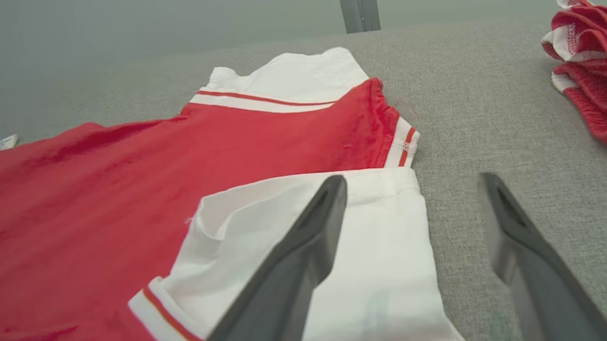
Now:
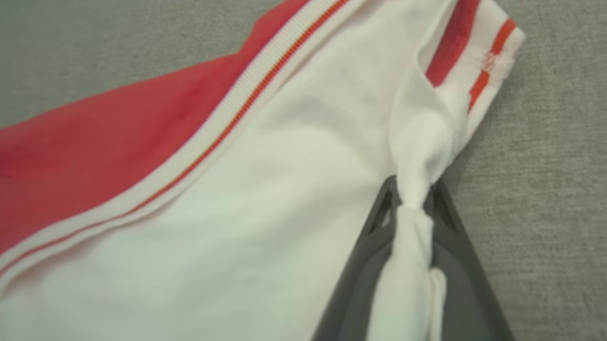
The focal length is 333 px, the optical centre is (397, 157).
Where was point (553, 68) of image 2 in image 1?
[437, 154]
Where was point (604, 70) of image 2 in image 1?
[460, 155]
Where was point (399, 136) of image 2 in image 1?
[359, 183]
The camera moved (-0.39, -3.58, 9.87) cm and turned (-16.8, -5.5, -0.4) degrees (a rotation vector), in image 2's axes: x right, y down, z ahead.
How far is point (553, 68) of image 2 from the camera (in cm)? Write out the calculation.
Match in image 1: (437, 154)
Lens distortion: small
Without the rotation = (437, 154) rotated by (16.8, 5.5, 0.4) degrees = (473, 53)
Parallax in x = 473 - 553 = -80 px
Pixels from centre = 473 - 397 = 76 px
Depth = (focal length · move right - pixels from centre · move ahead) / parallax = (333 · (-0.39) - 76 · 9.87) / (-80) = (-129.87 - 750.12) / (-80) = -879.99 / (-80) = 11.0 cm
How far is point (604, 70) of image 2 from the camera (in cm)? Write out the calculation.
Match in image 1: (460, 155)
Lens distortion: small
Without the rotation = (460, 155) rotated by (16.8, 5.5, 0.4) degrees = (498, 54)
Parallax in x = 498 - 604 = -106 px
Pixels from centre = 498 - 397 = 101 px
Depth = (focal length · move right - pixels from centre · move ahead) / parallax = (333 · (-0.39) - 101 · 9.87) / (-106) = (-129.87 - 996.87) / (-106) = -1126.74 / (-106) = 10.6 cm
